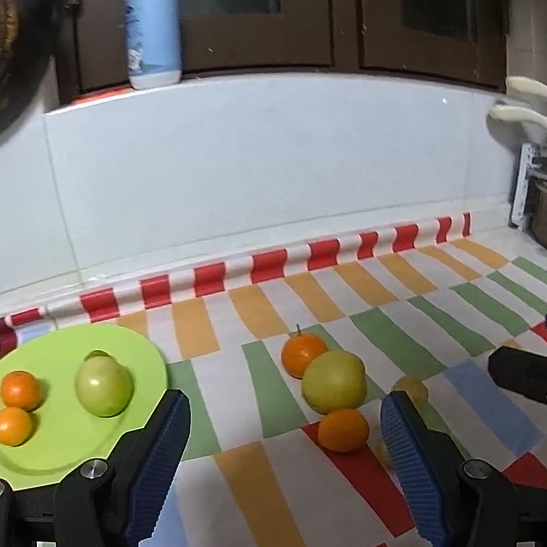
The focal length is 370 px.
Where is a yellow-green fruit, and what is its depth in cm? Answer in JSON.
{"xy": [335, 380], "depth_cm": 25.8}
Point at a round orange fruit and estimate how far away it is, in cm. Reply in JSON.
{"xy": [11, 426], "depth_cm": 22.9}
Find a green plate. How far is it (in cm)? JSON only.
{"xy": [69, 435], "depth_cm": 25.4}
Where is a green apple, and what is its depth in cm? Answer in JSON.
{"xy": [102, 383], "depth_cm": 26.1}
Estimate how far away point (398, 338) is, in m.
0.353
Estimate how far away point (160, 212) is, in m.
0.394
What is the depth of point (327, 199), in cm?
46.6
